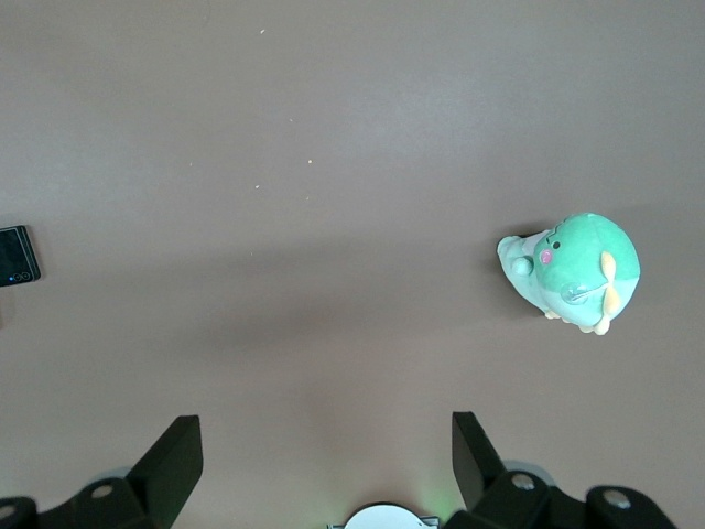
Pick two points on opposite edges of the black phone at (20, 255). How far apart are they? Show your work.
Physical size ≈ 8.5 cm
Endpoints: (20, 226), (20, 282)
Apparent size = 282 − 226 = 56 px
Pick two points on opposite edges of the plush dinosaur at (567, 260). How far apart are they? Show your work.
Physical size ≈ 13.0 cm
Endpoints: (533, 235), (626, 303)
Apparent size = √((626 − 533)² + (303 − 235)²) = 115 px
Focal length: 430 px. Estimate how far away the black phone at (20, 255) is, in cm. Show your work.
Depth = focal length × physical size ÷ apparent size = 430 × 8.5 ÷ 56 = 65.3 cm
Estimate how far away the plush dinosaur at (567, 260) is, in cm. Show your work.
Depth = focal length × physical size ÷ apparent size = 430 × 13.0 ÷ 115 = 48.6 cm
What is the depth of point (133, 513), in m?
0.094
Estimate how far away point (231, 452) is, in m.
0.702
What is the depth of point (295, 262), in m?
0.627
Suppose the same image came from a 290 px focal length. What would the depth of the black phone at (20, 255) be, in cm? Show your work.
Depth = focal length × physical size ÷ apparent size = 290 × 8.5 ÷ 56 = 44.0 cm
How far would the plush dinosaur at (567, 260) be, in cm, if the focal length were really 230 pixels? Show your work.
Depth = focal length × physical size ÷ apparent size = 230 × 13.0 ÷ 115 = 26.0 cm
